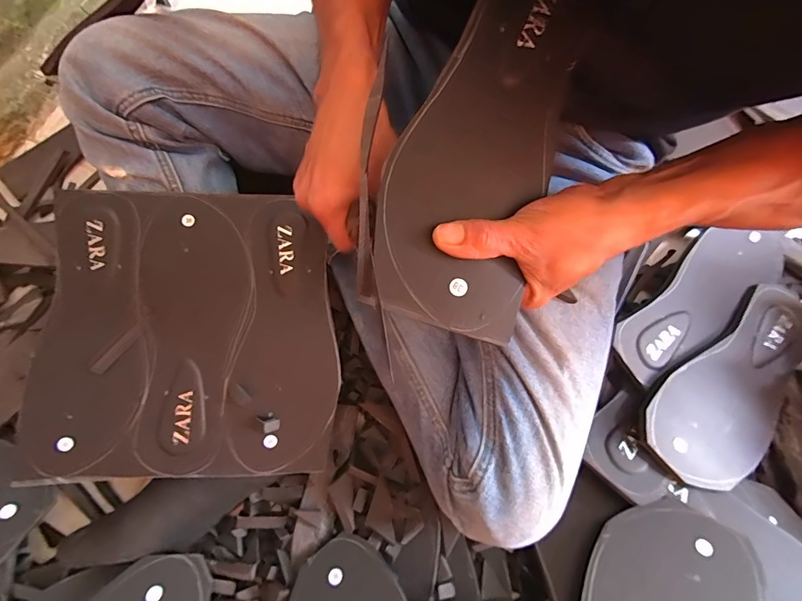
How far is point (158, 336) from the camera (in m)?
0.357
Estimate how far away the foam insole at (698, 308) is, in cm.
42.2
